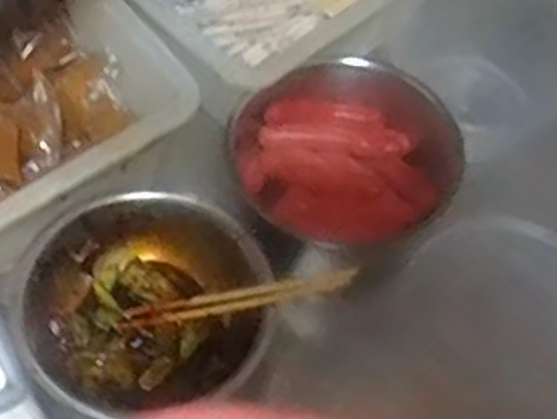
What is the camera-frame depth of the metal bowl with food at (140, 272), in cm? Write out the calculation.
Opposite edges: (16, 309), (271, 310)
Real span parallel to the image plane ≈ 18.9 cm
Apparent span = √((271 − 16)² + (310 − 309)²) = 255 px
Focal length ≈ 920 px
Distance from the camera = focal length × real span / apparent span = 920 × 18.9 / 255 = 68.2 cm
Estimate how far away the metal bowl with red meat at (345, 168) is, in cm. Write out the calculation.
Opposite edges: (227, 155), (465, 155)
Real span parallel to the image plane ≈ 18.6 cm
Apparent span = 465 − 227 = 238 px
Distance from the camera = focal length × real span / apparent span = 920 × 18.6 / 238 = 71.9 cm
